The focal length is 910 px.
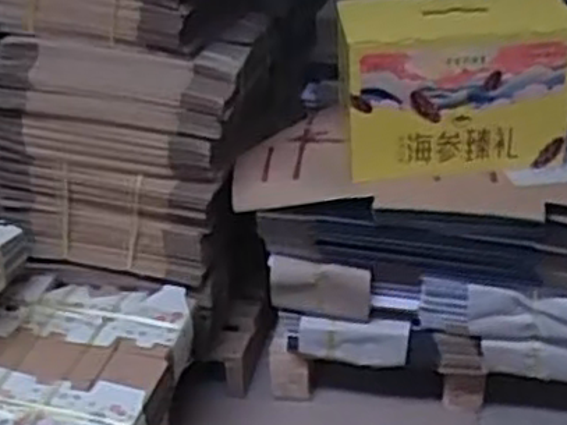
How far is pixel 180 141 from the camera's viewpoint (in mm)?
1678

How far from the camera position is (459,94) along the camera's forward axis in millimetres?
1627

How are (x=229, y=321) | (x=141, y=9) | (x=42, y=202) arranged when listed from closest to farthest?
(x=141, y=9) < (x=42, y=202) < (x=229, y=321)

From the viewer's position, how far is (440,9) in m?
1.67

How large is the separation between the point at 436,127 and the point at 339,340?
0.48 metres

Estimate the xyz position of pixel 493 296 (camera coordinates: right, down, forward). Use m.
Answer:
(0.394, 0.156, 1.676)

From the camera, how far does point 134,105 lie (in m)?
1.66

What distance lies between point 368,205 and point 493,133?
263 millimetres

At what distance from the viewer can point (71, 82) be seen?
168.5 centimetres

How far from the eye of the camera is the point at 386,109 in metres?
1.62

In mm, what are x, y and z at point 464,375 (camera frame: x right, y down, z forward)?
(380, 342, 1870)

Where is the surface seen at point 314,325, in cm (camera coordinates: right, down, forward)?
(6.3, 23.0, 183.2)

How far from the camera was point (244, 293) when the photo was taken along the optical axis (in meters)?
2.06

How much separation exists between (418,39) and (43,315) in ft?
2.81

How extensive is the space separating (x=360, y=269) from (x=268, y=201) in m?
0.22

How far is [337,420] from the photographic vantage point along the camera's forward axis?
6.394 feet

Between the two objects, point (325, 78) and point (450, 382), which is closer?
point (450, 382)

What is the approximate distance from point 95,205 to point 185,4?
433 millimetres

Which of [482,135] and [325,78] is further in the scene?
[325,78]

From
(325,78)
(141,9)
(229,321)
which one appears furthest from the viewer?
(325,78)

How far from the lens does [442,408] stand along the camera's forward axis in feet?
6.34

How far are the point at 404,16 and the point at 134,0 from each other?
47.8 cm

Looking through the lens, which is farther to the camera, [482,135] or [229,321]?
[229,321]
